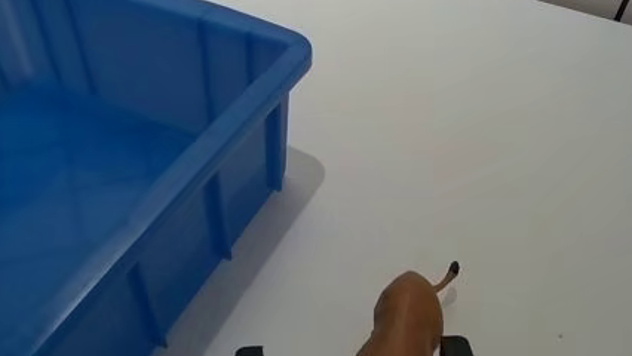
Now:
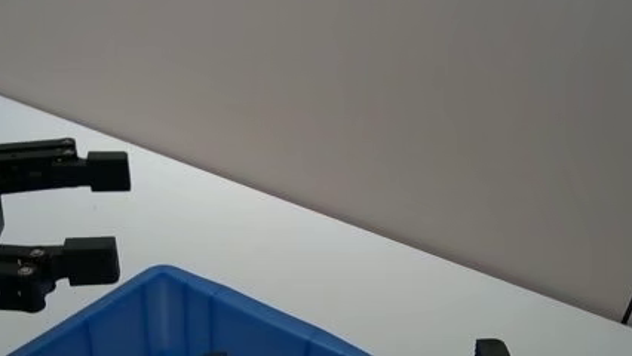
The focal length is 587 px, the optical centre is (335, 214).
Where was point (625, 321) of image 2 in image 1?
[618, 17]
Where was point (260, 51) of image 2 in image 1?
out of view
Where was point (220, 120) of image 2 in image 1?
out of view
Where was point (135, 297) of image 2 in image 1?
out of view
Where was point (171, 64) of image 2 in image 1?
out of view
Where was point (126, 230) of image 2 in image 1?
out of view
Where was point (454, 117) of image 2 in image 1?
out of view
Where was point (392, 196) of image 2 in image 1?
out of view
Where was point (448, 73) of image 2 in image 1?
out of view
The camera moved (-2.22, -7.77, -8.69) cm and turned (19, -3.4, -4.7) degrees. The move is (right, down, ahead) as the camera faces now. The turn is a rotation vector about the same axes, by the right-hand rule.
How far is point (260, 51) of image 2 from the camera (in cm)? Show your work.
Match in image 1: out of view, so can't triangulate
Depth ≈ 60.4 cm
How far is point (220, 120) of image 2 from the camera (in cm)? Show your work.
Match in image 1: out of view, so can't triangulate
Depth ≈ 66.5 cm
